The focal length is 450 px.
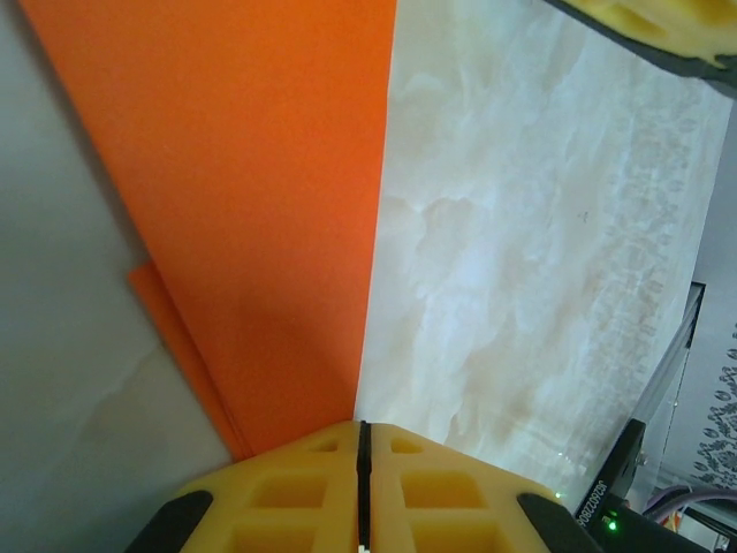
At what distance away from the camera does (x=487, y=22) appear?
9.5 cm

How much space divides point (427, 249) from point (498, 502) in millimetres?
53

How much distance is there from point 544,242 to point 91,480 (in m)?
0.132

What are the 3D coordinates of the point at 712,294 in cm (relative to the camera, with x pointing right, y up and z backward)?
(37.2, -1.5, -47.4)

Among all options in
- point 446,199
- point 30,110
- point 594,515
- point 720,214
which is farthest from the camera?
point 720,214

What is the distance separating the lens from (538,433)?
0.619ft

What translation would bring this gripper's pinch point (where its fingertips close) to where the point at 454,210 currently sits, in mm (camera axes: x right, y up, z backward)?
(20, 50, -9)

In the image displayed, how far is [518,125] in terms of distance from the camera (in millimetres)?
114

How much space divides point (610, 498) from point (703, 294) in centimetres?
29.7

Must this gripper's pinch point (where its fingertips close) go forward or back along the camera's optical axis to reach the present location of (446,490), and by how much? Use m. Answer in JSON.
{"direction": "back", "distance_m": 0.022}

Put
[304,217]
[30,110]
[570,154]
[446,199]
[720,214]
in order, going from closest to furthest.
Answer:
[30,110] < [304,217] < [446,199] < [570,154] < [720,214]

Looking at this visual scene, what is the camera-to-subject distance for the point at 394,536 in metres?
0.054

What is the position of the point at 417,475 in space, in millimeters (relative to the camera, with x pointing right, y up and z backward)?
(9, -30, -70)

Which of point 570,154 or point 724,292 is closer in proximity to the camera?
point 570,154

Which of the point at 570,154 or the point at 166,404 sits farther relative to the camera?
the point at 570,154

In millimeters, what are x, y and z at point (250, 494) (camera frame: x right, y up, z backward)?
(-16, -31, -65)

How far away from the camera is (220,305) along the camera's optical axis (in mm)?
63

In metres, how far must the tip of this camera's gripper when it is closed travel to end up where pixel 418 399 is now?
0.023

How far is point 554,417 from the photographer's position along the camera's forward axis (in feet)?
0.656

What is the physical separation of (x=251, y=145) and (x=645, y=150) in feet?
0.666

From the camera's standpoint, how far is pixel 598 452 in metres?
0.291

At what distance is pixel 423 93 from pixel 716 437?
0.650 metres

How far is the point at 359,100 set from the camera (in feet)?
0.236

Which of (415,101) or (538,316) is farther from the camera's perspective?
(538,316)

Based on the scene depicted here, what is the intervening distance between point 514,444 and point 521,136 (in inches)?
4.49

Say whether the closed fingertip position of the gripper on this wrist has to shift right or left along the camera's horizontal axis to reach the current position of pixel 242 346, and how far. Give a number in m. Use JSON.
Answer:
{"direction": "left", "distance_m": 0.018}

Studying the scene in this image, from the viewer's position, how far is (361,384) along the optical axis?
94 millimetres
